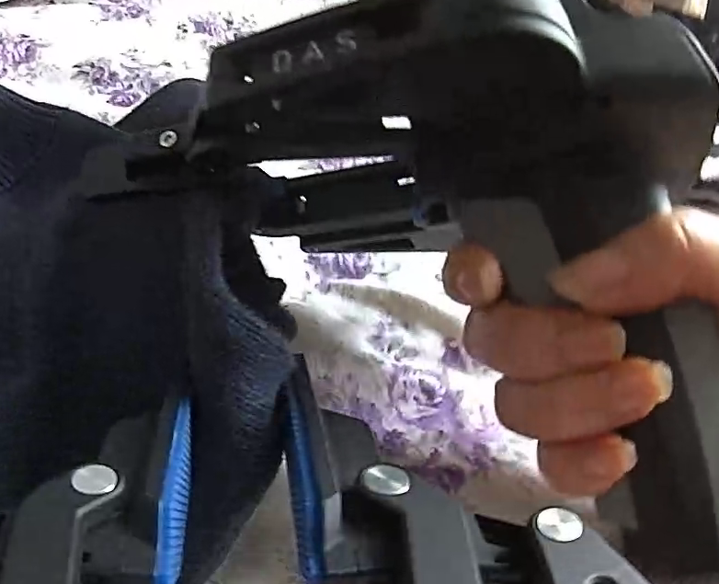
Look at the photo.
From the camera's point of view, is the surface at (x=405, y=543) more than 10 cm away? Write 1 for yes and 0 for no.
0
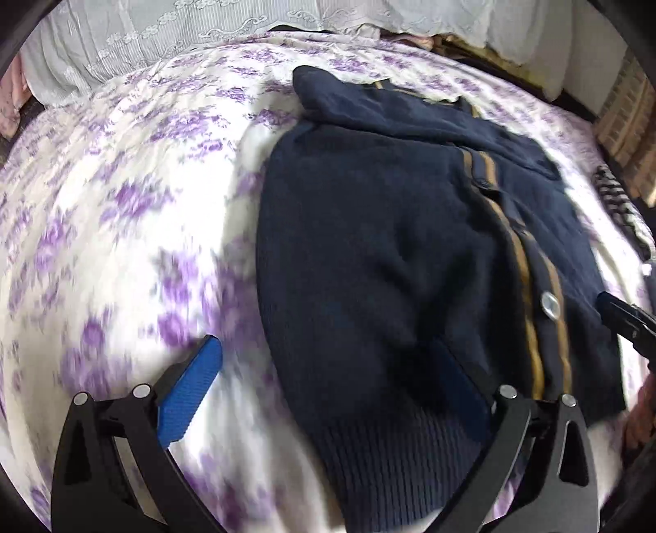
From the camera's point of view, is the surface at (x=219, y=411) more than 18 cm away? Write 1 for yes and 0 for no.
0
